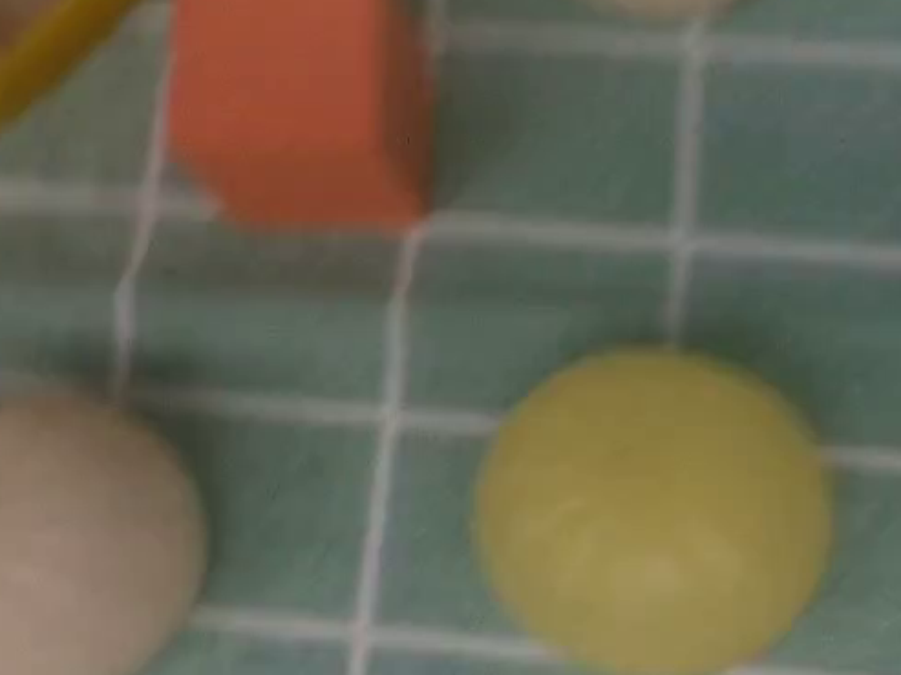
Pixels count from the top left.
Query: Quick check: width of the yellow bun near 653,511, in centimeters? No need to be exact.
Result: 6
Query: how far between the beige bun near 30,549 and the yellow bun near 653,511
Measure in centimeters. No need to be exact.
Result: 10
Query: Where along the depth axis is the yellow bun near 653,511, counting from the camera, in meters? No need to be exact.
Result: 0.24
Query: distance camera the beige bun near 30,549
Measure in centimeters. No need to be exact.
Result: 25
